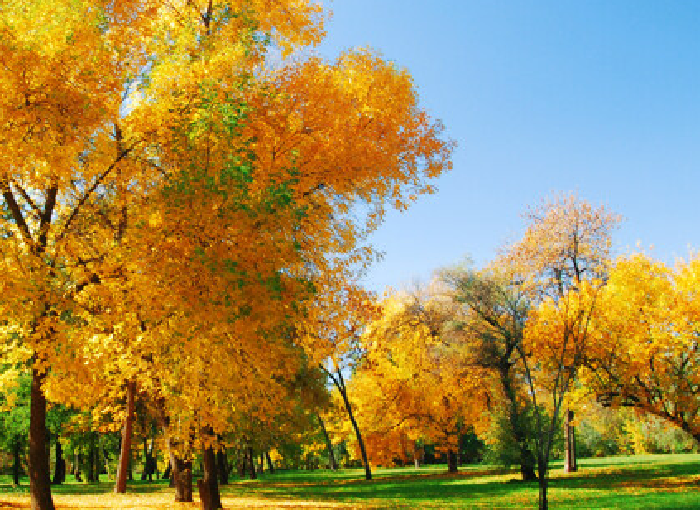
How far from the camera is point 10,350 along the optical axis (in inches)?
449

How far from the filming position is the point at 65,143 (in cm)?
966

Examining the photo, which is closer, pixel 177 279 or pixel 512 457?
pixel 177 279

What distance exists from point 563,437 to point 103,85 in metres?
26.5

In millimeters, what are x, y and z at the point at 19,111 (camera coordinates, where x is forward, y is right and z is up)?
(9456, -5592, 2419)

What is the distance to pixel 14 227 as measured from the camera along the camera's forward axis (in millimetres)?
11296

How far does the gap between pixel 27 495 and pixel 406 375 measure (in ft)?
63.2

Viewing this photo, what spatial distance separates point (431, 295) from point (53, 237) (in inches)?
1081

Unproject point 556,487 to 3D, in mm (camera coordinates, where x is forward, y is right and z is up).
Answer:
(23262, 8065, -9145)

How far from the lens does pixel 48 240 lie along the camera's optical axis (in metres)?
11.8

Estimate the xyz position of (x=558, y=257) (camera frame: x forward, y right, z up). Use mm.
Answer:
(29921, 10305, -158)

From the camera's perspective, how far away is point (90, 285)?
11532 millimetres

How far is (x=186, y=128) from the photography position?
894 cm

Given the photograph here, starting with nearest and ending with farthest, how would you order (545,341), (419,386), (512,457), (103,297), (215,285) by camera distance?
(215,285), (103,297), (545,341), (512,457), (419,386)

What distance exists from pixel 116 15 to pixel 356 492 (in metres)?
20.6

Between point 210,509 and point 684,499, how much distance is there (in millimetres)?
13068

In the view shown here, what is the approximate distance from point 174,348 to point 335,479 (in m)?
28.7

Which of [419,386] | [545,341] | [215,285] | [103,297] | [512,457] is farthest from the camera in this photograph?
[419,386]

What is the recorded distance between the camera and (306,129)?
11910 mm

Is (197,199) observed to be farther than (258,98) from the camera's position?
No

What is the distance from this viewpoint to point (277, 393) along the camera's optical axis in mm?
13142

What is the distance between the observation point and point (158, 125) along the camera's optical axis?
35.1 ft

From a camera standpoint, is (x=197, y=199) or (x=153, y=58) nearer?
(x=197, y=199)
